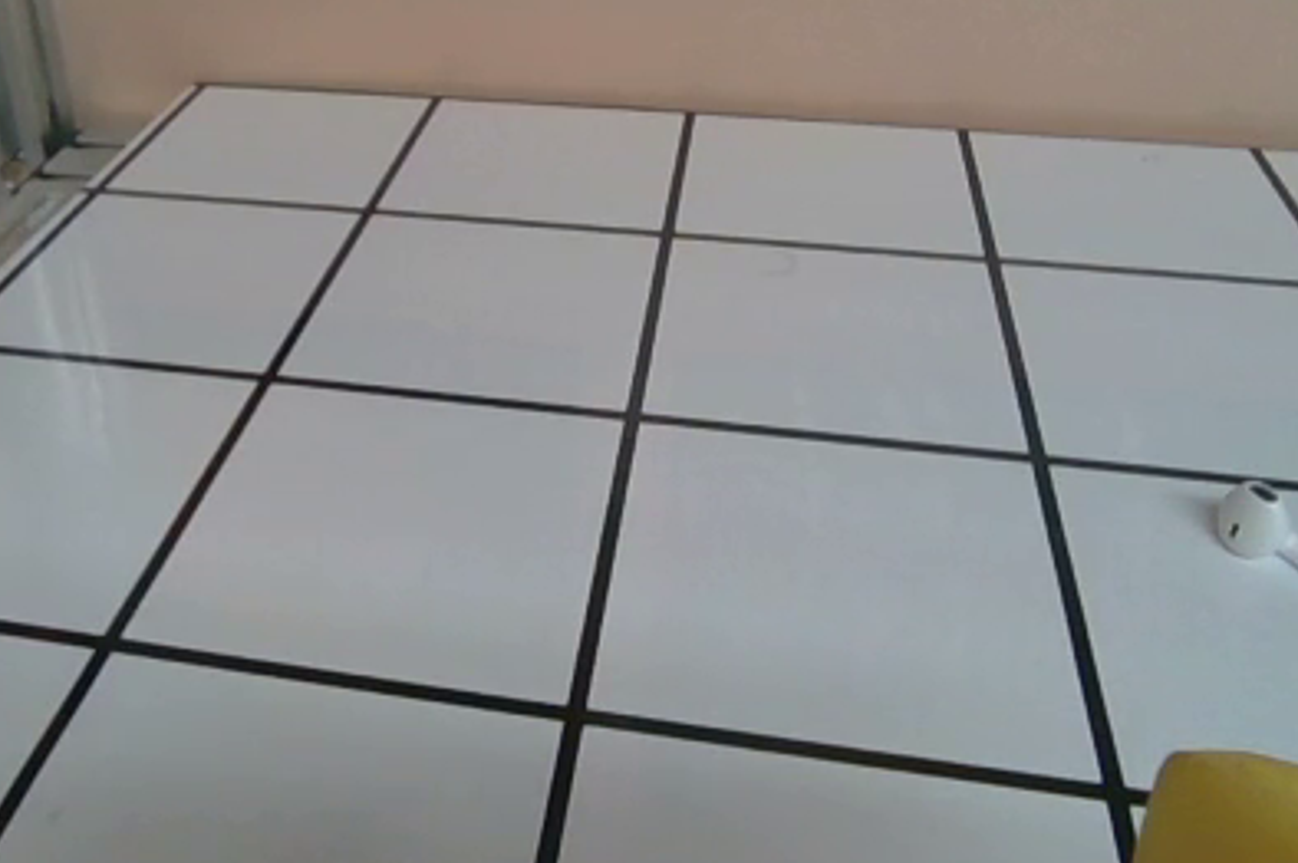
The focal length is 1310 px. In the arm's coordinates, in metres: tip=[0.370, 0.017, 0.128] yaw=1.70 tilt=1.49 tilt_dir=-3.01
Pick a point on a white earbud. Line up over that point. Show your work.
White earbud: at (1253, 528)
Spot straight below the gripper: below the picture
Offset right in the picture ≈ 0.169 m
Offset up in the picture ≈ 0.164 m
Picture right, in the arm's axes = (cos(yaw), sin(yaw)) = (cos(1.70), sin(1.70)) = (-0.129, 0.992)
Picture up, in the arm's axes = (-sin(yaw), cos(yaw)) = (-0.992, -0.129)
Move = offset right × picture right + offset up × picture up = 0.169 × (-0.129, 0.992) + 0.164 × (-0.992, -0.129) = (-0.184, 0.146) m
New position = tip + move = (0.370, 0.017) + (-0.184, 0.146) = (0.186, 0.163) m
Distance to move = √((-0.184)² + 0.146²) = 0.235 m
Lined up to begin with (within 0.02 m)? 0.235 ≥ 0.02, so no
